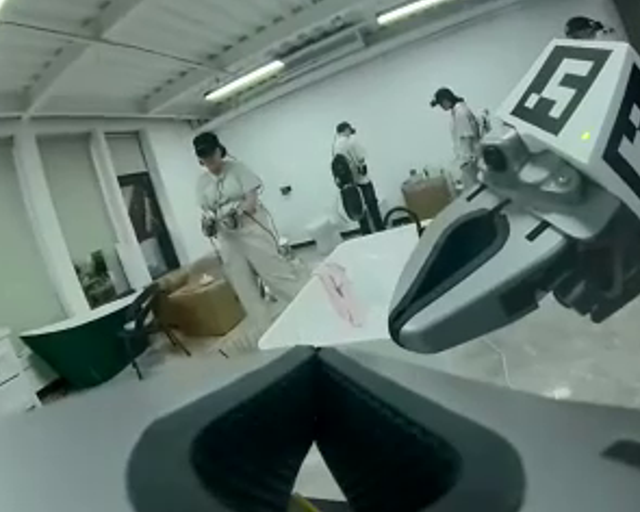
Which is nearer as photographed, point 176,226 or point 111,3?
point 111,3

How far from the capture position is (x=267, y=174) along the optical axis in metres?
4.777

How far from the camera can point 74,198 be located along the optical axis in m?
3.248

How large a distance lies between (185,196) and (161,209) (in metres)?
0.408

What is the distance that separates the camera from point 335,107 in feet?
13.690

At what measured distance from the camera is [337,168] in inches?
159.22

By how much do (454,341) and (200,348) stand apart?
10.122 ft

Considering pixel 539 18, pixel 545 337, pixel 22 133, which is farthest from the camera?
pixel 539 18

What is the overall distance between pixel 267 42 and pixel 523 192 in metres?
3.795

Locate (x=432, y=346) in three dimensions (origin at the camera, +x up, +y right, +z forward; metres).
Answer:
(-0.045, 0.055, 0.158)

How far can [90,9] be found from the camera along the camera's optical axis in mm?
1699

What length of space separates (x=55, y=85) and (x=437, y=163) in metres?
4.443

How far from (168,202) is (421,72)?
3.944m

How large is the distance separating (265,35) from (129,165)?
258.2 cm

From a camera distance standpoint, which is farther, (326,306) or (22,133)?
(22,133)

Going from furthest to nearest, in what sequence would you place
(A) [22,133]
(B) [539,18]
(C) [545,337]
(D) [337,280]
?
(B) [539,18] → (A) [22,133] → (D) [337,280] → (C) [545,337]

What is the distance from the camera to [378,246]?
2406 mm

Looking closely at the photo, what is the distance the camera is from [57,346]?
2.393 m

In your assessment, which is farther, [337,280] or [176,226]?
[176,226]

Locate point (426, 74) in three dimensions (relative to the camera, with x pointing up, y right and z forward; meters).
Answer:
(2.312, 1.407, 3.707)

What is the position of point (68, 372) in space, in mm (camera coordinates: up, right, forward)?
(-1137, -2247, 2531)

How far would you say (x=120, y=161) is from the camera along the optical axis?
389.3 cm

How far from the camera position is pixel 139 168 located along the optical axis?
4.186 m
